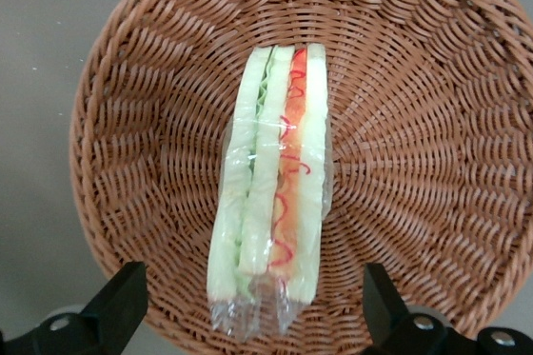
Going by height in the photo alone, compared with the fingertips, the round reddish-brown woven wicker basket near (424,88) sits higher.
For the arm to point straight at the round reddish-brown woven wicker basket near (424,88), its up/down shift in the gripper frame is 0.079 metres up.
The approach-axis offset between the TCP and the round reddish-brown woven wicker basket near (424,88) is 0.094 metres.
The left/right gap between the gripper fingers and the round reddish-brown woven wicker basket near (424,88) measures 0.105 metres to the right.
